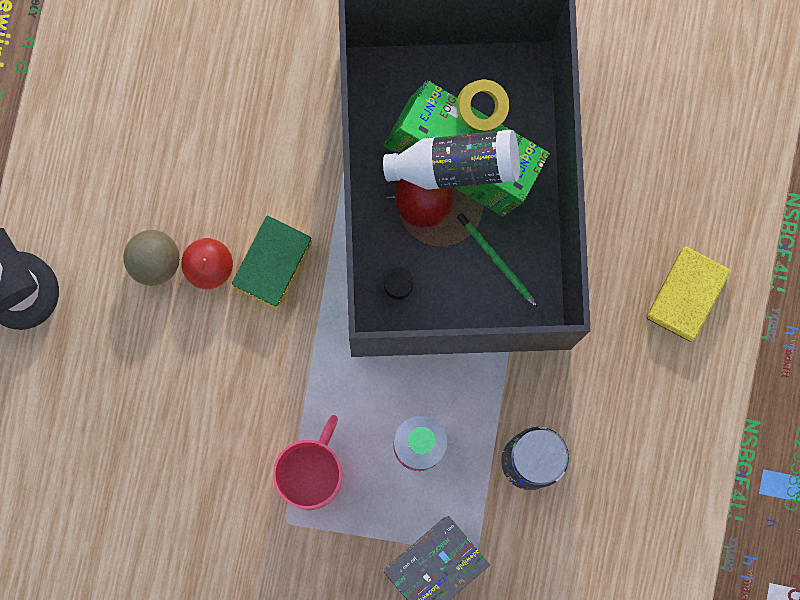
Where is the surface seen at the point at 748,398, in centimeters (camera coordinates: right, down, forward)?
(41.2, 11.6, 237.3)

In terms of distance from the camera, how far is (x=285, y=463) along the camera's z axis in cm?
235.2

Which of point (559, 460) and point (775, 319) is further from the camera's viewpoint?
point (775, 319)

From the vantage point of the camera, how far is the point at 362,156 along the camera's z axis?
7.865 feet

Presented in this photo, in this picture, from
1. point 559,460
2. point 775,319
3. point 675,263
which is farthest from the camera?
point 775,319

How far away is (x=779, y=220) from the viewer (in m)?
2.398

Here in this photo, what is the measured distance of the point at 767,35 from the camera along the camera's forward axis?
242.5 centimetres

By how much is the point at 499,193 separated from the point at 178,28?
45.7 cm

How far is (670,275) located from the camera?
236.0 centimetres

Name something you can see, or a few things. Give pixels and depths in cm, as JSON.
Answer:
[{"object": "jar", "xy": [535, 458], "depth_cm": 221.3}]

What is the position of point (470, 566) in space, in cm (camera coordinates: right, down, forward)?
(7.7, 29.1, 218.9)

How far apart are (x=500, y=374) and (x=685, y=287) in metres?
0.240

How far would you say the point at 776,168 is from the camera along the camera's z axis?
94.71 inches

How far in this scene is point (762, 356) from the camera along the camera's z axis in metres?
3.223

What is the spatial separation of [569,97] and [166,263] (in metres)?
0.503

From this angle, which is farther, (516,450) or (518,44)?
(518,44)

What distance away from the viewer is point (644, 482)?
7.741 ft

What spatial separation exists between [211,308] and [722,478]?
2.084 feet
